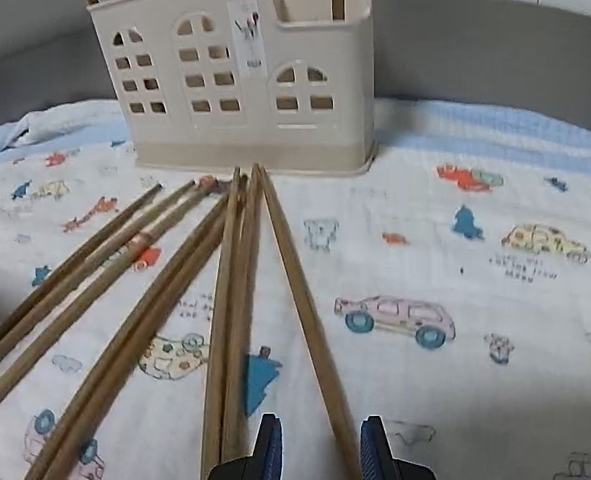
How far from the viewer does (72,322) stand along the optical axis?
219 mm

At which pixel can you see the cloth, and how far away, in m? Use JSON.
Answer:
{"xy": [533, 369], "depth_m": 0.165}

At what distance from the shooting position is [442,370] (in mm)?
172

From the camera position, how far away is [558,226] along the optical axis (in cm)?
23.7

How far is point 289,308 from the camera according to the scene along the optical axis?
0.209m

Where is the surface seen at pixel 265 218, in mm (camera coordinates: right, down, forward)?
(-18, -13, 267)

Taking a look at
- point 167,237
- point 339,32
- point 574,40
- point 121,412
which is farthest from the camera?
point 574,40

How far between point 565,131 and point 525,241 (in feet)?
0.599

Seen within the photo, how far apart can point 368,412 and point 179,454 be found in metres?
0.076

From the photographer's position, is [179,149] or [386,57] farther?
[386,57]

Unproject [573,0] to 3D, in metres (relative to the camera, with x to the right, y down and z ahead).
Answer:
(0.235, -0.226, 0.294)

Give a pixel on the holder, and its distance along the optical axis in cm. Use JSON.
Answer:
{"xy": [238, 80], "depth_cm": 27.3}

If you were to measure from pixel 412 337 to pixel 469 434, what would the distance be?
5.2cm

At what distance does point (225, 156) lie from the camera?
31.4 centimetres

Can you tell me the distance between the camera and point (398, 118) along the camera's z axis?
0.358 metres

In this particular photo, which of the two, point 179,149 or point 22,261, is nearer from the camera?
point 22,261

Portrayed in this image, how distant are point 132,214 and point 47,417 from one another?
0.158 metres

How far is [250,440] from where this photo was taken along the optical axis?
6.18 inches

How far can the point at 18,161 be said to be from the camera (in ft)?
1.415
